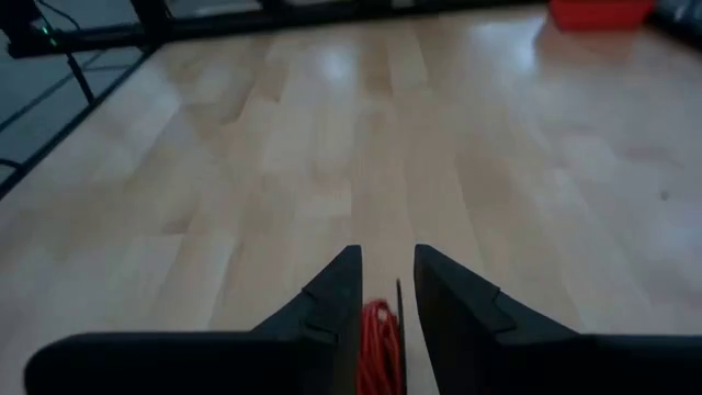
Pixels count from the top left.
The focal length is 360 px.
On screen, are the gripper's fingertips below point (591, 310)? no
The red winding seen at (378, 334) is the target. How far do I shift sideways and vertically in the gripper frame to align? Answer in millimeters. right: 3 mm / down: 81 mm
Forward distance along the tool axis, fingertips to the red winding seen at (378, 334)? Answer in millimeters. 59 mm
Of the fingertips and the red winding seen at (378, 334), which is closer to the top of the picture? the fingertips
